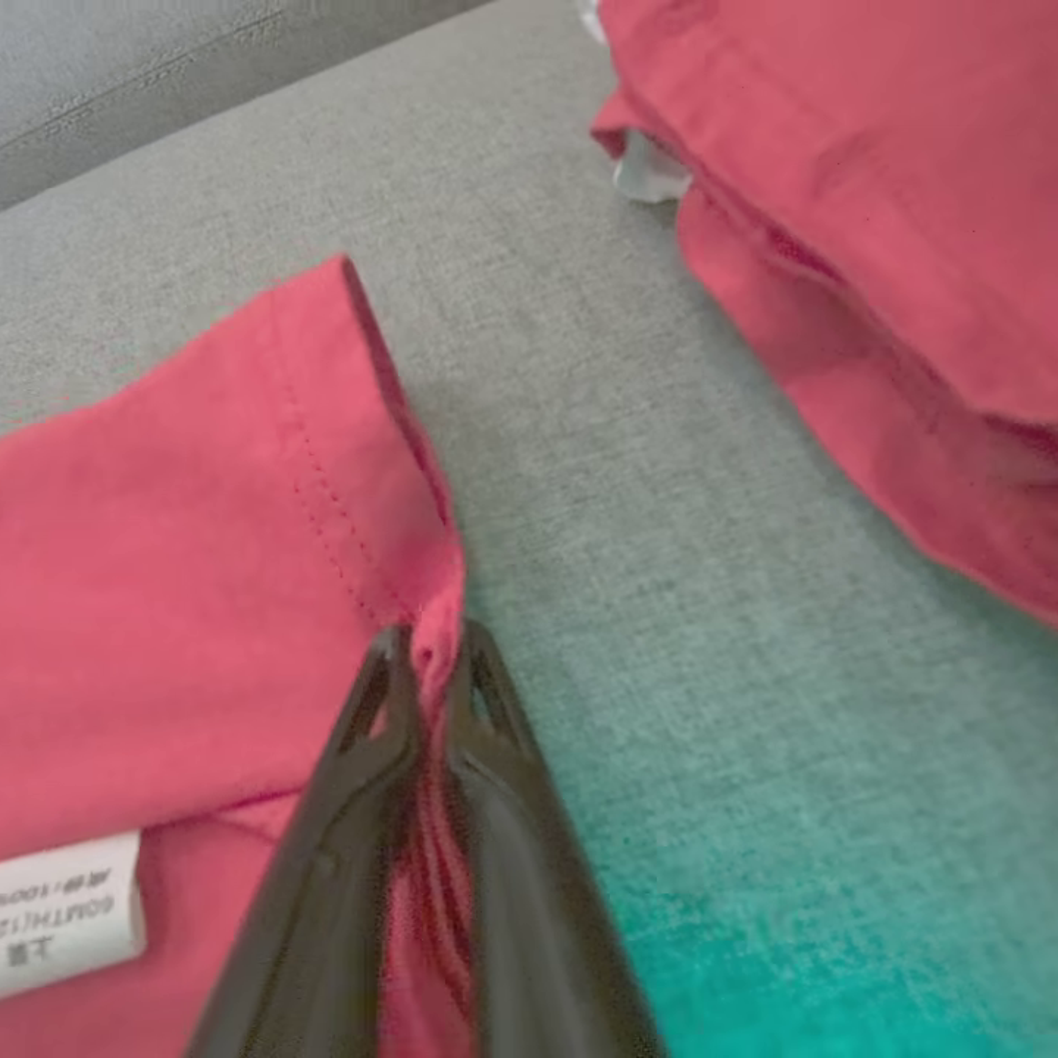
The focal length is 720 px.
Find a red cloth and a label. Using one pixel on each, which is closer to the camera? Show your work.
Red cloth: at (27, 666), depth ≈ 11.2 cm
Label: at (40, 920), depth ≈ 9.1 cm
Comparison: 9.1 < 11.2
Closer to the camera: label
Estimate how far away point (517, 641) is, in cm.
10.8
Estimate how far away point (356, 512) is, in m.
0.105
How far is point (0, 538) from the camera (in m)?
0.124
